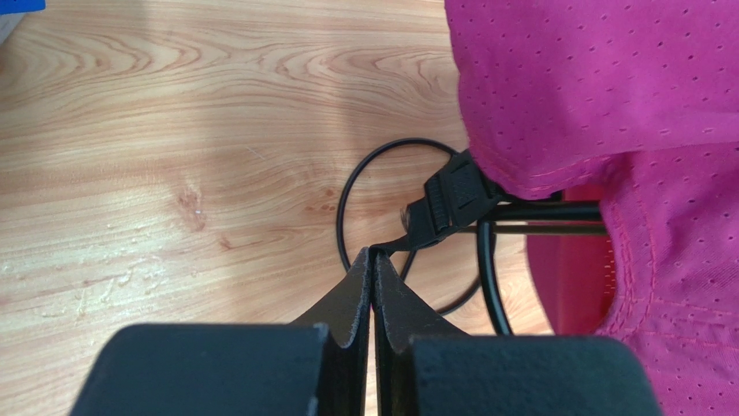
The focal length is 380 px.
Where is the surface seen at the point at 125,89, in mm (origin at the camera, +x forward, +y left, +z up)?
(225, 151, 74)

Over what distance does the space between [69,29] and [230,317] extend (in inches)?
7.69

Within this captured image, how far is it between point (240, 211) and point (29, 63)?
0.139 meters

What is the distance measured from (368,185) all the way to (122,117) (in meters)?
0.164

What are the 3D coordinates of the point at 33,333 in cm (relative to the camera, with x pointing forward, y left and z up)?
(20.0, 18.4, -6.6)

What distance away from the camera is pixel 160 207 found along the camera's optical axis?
228 mm

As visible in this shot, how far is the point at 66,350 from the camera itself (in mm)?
205

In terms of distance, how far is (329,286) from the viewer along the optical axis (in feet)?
0.880

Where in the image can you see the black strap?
(442, 208)

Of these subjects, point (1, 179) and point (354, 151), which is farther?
point (354, 151)

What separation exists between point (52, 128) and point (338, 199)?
173 millimetres

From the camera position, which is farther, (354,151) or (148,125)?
(354,151)

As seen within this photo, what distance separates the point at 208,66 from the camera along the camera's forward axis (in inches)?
9.65

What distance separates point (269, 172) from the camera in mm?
257

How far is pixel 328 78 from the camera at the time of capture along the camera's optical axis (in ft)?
0.913

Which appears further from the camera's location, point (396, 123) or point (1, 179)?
point (396, 123)

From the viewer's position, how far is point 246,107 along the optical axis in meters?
0.253

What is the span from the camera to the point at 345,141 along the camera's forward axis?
28.0 cm
